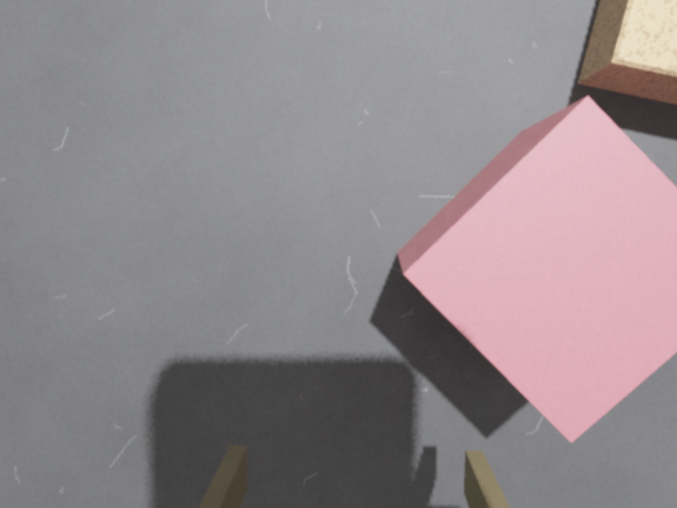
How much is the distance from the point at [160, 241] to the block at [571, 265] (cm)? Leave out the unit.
10.9
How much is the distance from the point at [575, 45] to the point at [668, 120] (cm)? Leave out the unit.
3.1
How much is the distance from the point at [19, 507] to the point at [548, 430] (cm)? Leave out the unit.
16.1
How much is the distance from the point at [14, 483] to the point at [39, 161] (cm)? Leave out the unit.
9.9
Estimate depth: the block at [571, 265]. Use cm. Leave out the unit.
9.9
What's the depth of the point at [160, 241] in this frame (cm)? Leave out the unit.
15.3
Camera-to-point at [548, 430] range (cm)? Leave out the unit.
14.9
